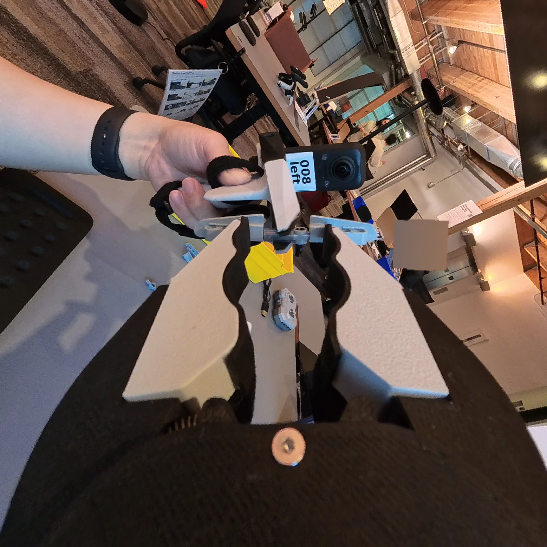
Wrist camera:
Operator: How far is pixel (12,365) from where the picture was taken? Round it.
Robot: 0.28 meters
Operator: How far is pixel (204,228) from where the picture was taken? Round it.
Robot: 0.15 meters
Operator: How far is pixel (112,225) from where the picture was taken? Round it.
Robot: 0.42 meters
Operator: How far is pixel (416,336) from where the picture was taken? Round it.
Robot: 0.07 meters
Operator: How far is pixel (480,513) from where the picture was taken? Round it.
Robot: 0.04 meters
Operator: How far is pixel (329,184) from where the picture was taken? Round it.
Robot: 0.28 meters
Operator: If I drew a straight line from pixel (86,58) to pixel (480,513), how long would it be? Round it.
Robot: 2.24 meters
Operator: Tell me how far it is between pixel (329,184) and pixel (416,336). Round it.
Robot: 0.23 meters
